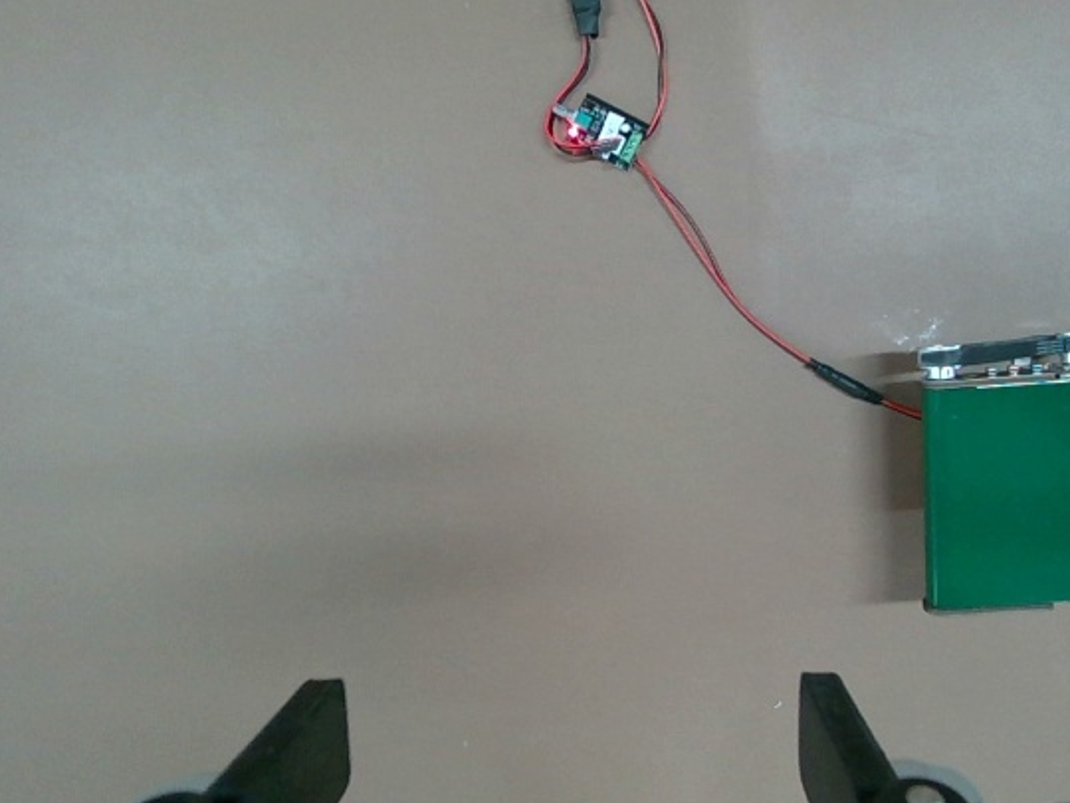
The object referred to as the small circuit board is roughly 5.0 centimeters long.
